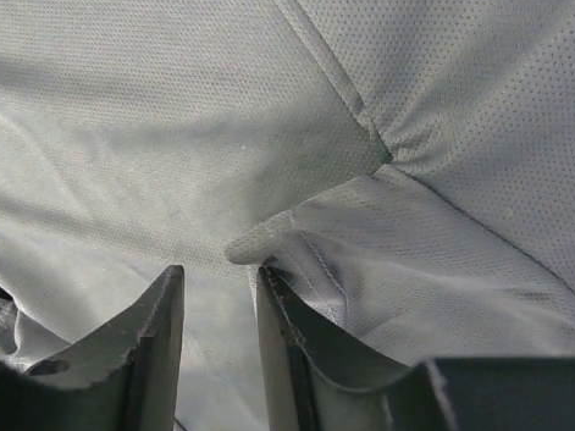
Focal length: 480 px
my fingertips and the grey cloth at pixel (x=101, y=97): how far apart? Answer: 76 millimeters
